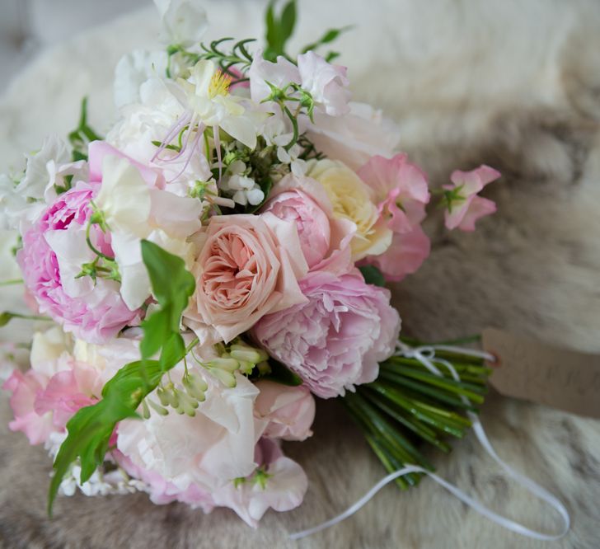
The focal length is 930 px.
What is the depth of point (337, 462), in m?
0.760
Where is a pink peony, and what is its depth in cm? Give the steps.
Location: (63, 267)
Edges: (51, 204), (94, 341)
Size in pixels = √((94 - 51)² + (341 - 204)²) = 144 px
True size ≈ 9.5 cm
Distance from the camera = focal length · true size / size in pixels = 930 · 9.5 / 144 = 61.4 cm
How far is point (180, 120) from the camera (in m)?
0.603
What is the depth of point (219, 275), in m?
0.615
